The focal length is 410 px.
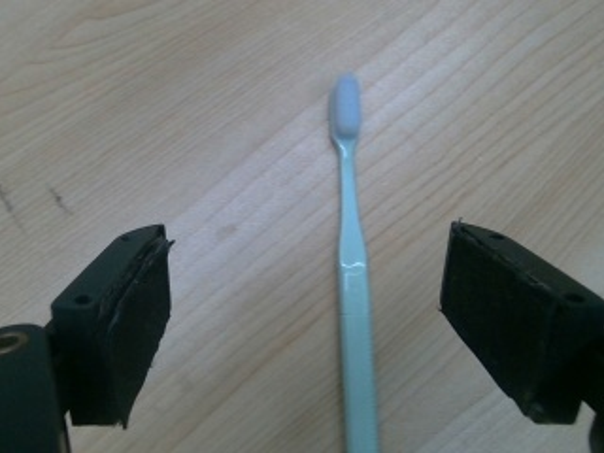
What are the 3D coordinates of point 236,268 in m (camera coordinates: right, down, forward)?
(-0.029, 0.019, 0.179)

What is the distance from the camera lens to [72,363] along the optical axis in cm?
6.5

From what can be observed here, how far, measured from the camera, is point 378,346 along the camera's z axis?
0.178 m

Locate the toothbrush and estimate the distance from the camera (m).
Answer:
(353, 284), 0.176 m

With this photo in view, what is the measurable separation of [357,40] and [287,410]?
0.169 metres

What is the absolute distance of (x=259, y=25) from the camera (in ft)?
0.634

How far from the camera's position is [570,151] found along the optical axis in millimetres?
192

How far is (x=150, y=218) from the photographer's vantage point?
0.180 m

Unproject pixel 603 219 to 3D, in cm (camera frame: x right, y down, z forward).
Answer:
(13.0, -0.3, 18.9)

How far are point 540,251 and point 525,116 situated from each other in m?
0.061

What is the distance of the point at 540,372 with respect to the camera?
0.076m

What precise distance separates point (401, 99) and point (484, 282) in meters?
0.124

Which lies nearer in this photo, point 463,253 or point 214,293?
point 463,253

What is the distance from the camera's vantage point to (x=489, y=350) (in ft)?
0.295

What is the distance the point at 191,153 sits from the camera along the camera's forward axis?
18.4cm

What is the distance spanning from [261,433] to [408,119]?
0.152m

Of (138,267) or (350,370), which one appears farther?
(350,370)

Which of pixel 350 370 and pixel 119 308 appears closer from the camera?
pixel 119 308
